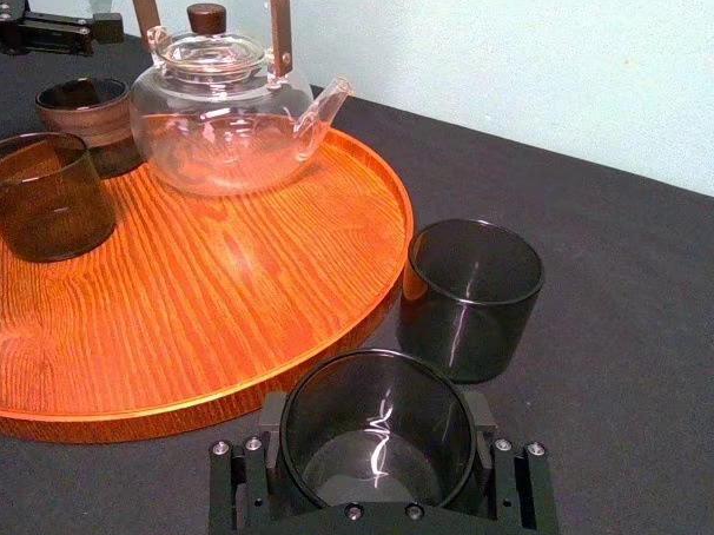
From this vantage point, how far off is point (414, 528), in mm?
About 117 millimeters

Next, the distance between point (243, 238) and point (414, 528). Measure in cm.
About 24.2 centimeters

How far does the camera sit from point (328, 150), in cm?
About 42.2 centimeters

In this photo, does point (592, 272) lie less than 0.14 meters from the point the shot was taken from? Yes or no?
No

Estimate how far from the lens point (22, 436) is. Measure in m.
About 0.209 meters

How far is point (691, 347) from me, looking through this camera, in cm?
About 26.1 centimeters

